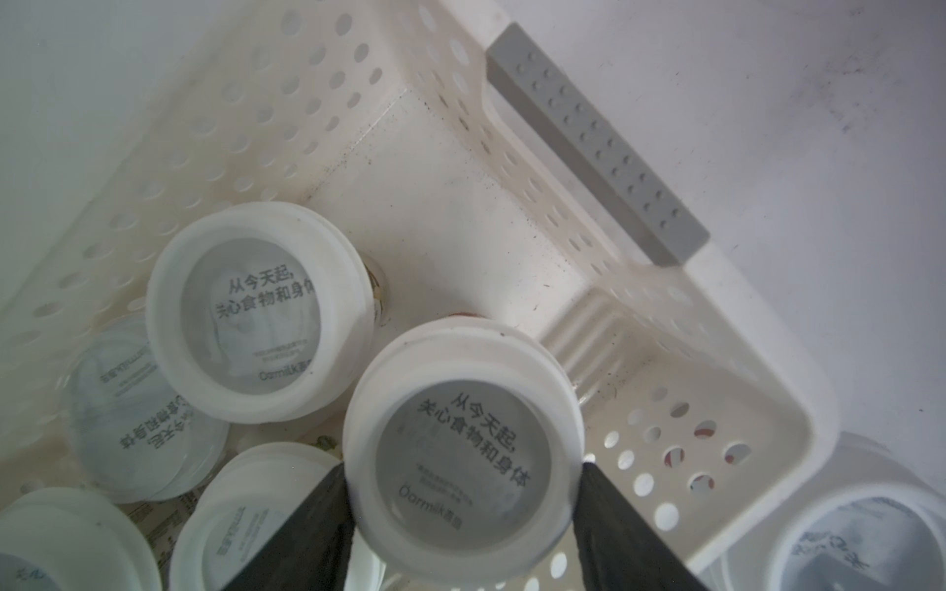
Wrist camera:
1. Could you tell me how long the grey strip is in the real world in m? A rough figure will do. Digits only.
0.08
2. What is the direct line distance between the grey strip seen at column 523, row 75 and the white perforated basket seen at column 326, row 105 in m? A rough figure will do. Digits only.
0.10
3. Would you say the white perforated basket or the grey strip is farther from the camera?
white perforated basket
